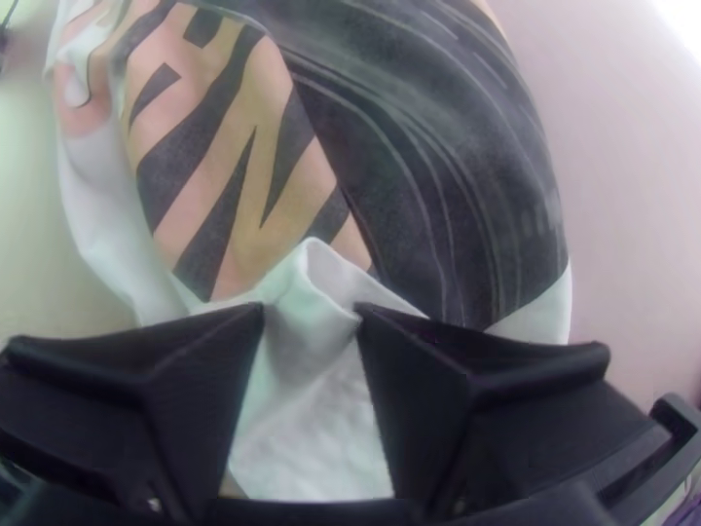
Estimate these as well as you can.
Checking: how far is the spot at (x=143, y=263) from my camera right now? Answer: roughly 5.1 in
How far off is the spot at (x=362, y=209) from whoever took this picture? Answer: roughly 4.3 in
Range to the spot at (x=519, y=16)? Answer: roughly 5.9 in
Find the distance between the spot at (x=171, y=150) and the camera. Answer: roughly 4.1 in
